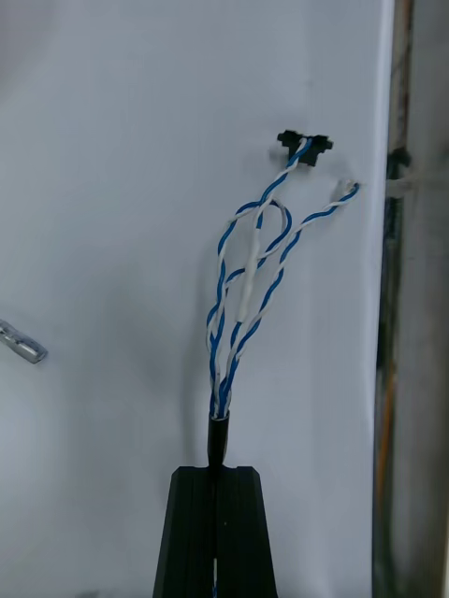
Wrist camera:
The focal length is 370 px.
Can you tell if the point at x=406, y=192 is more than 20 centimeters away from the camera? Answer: no
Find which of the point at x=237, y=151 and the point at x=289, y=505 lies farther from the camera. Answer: the point at x=289, y=505
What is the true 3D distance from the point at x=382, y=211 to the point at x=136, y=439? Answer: about 11.2 centimeters
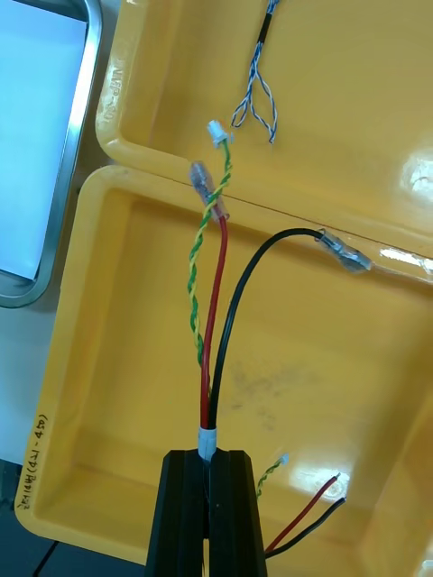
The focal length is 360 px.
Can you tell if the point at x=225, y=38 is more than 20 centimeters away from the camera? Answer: yes
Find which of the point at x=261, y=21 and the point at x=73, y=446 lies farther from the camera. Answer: the point at x=73, y=446
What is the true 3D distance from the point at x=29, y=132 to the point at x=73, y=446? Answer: about 29.0 centimeters
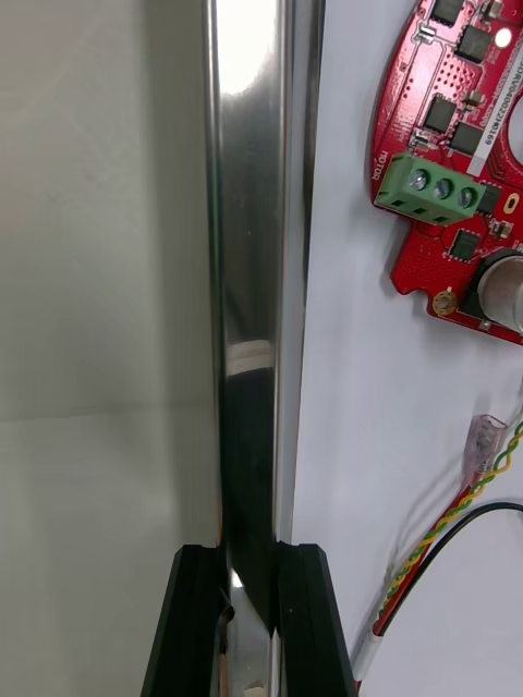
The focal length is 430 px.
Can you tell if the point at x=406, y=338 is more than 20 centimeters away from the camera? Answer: no
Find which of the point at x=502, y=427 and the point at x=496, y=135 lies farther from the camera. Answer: the point at x=502, y=427
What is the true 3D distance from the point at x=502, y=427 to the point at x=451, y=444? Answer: about 1.6 centimeters
